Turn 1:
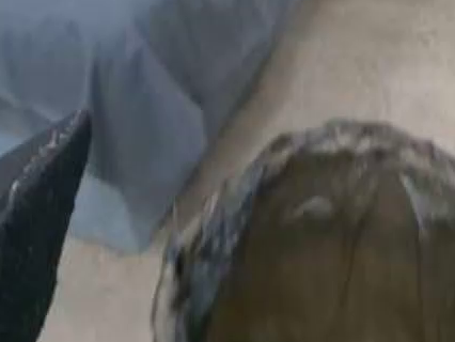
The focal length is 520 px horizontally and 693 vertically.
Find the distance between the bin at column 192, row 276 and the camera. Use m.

Approx. 0.379 meters.

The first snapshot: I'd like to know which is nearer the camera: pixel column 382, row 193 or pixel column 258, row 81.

Pixel column 382, row 193.

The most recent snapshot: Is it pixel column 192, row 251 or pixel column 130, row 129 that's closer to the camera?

Pixel column 192, row 251.

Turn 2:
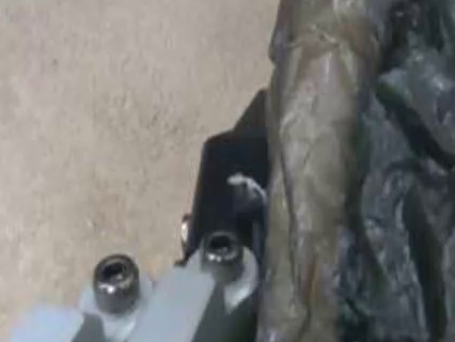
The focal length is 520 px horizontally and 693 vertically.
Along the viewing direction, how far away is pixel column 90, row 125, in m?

Approx. 0.352 meters.

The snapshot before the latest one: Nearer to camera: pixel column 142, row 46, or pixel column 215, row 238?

Pixel column 215, row 238.

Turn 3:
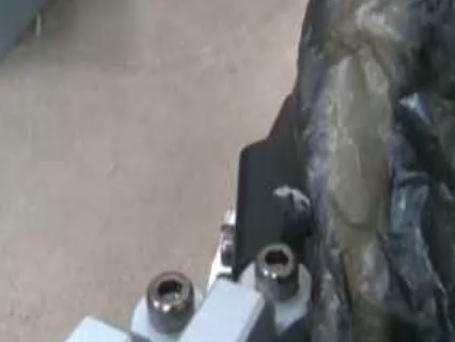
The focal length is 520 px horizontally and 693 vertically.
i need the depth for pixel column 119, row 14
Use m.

Approx. 0.645 meters.

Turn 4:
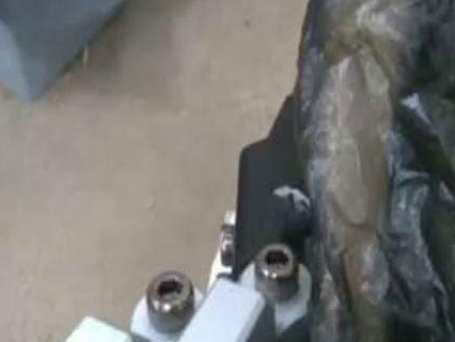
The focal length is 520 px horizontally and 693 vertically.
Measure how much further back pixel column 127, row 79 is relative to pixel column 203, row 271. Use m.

Approx. 0.109 meters.

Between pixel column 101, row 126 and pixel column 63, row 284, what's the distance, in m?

Approx. 0.151 meters.

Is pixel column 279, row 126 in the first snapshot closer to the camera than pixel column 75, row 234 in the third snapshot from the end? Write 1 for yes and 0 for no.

0

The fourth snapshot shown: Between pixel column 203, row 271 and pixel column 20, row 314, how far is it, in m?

Approx. 0.170 meters.

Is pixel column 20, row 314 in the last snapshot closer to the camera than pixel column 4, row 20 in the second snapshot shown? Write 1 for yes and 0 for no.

0

